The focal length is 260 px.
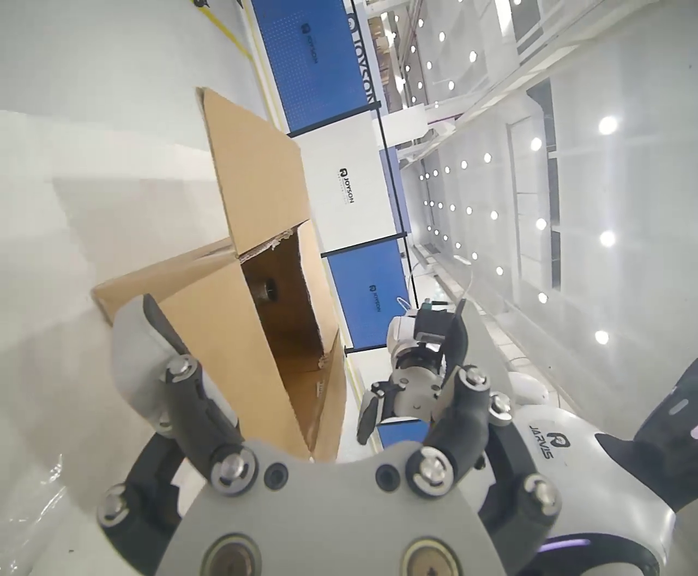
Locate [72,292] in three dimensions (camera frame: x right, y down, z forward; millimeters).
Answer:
(-242, 0, 229)

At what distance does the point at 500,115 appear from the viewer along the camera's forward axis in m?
4.966

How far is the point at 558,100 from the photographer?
3.789 meters

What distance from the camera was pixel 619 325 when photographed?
12.187 ft

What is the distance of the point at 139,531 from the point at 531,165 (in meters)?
6.354

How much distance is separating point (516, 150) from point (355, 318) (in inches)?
183.24

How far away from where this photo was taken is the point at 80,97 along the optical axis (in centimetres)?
83.5

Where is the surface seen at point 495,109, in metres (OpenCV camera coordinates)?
(3.279, -3.717, 5.051)

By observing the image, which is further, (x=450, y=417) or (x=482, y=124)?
(x=482, y=124)

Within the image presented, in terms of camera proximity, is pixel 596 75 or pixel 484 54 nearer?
pixel 596 75

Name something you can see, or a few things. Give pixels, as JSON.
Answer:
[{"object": "box", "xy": [260, 326]}]

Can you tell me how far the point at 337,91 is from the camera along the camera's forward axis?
267.1cm

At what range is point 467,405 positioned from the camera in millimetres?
73

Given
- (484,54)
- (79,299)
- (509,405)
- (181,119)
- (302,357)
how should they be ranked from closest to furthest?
1. (509,405)
2. (79,299)
3. (302,357)
4. (181,119)
5. (484,54)

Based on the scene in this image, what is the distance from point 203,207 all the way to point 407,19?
7952 mm

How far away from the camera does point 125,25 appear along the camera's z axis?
105.2 cm

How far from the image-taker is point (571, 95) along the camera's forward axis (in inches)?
140.83

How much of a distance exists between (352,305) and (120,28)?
3145mm
